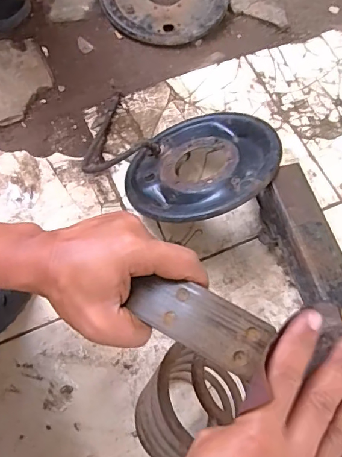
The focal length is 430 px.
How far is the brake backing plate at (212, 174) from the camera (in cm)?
76.5
